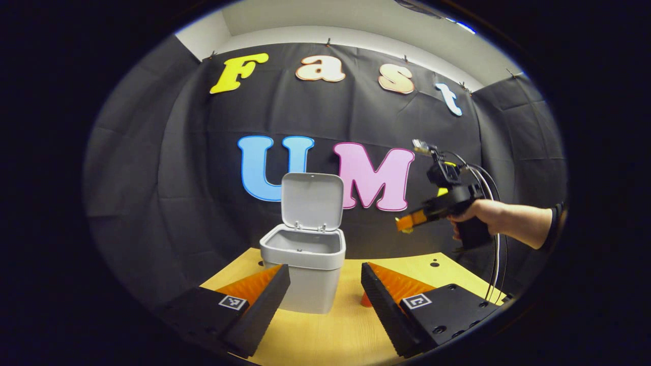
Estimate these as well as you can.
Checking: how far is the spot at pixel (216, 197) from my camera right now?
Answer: 68.3 centimeters.
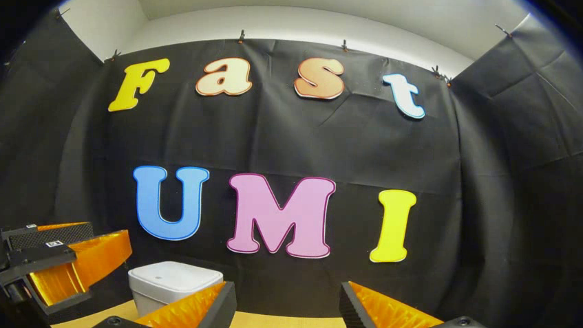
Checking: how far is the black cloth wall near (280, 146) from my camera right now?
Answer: 74.9 centimeters.
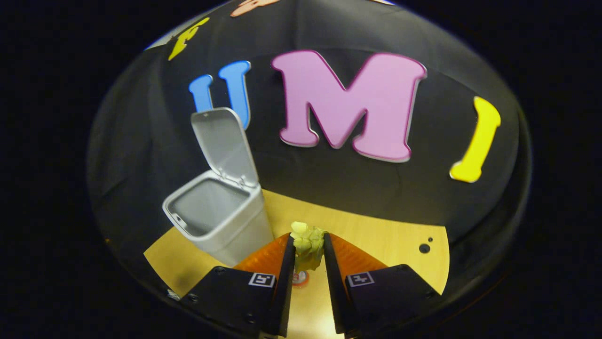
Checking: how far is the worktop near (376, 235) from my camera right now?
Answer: 47.6 centimeters.
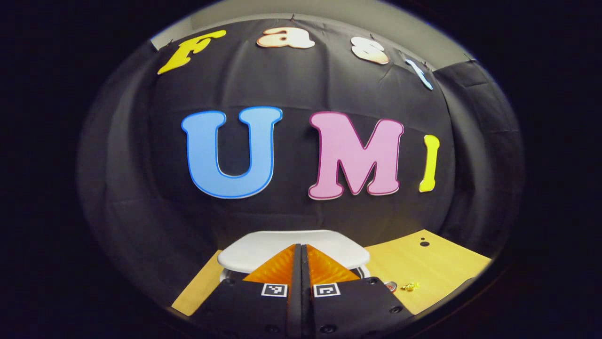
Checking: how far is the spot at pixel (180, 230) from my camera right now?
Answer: 46.9 centimeters.
